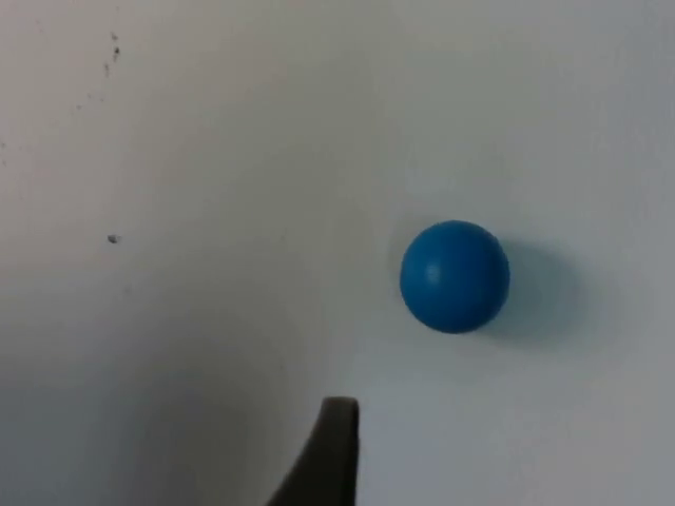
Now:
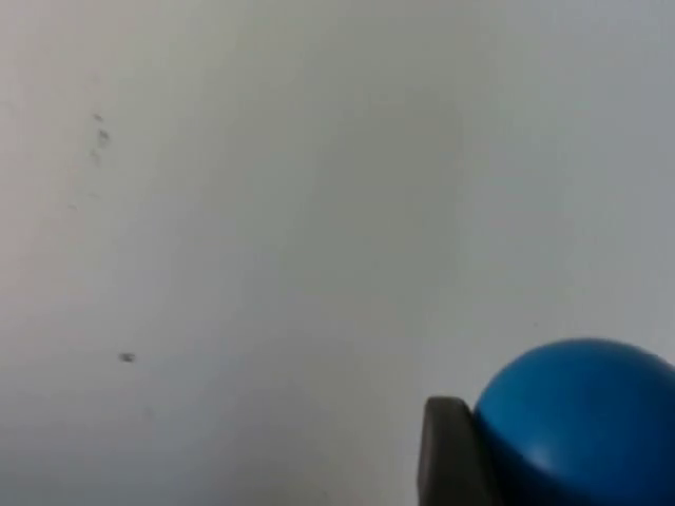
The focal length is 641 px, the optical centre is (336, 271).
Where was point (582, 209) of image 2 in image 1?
[510, 145]
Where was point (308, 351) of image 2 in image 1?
[291, 252]
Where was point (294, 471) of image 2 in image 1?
[275, 352]
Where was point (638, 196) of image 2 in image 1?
[552, 137]
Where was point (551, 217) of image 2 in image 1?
[486, 150]
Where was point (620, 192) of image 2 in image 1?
[539, 133]
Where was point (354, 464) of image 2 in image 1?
[324, 346]
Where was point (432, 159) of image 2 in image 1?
[397, 99]
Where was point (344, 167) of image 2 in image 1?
[327, 101]
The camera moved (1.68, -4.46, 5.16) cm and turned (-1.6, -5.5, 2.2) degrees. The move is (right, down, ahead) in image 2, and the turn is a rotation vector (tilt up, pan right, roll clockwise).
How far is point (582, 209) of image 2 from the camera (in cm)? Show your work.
In image 1: (510, 145)
Lens distortion: small
With the camera's turn undone = (510, 145) rotated by (1.6, 5.5, -2.2) degrees = (574, 114)
Disparity in y = 114 - 209 = -95 px
Pixels from centre = 114 - 271 = -157 px
Depth = (focal length * move down - pixels from centre * move ahead) / disparity = (641 * (-4.46) - (-157) * 5.16) / (-95) = (-2858.86 - (-810.12)) / (-95) = -2048.74 / (-95) = 21.6 cm
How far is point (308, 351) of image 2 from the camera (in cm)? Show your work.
In image 1: (291, 252)
Lens distortion: small
With the camera's turn undone = (291, 252) rotated by (1.6, 5.5, -2.2) degrees = (352, 235)
Disparity in y = 235 - 351 = -116 px
Pixels from centre = 235 - 271 = -36 px
Depth = (focal length * move down - pixels from centre * move ahead) / disparity = (641 * (-4.46) - (-36) * 5.16) / (-116) = (-2858.86 - (-185.76)) / (-116) = -2673.1 / (-116) = 23.0 cm
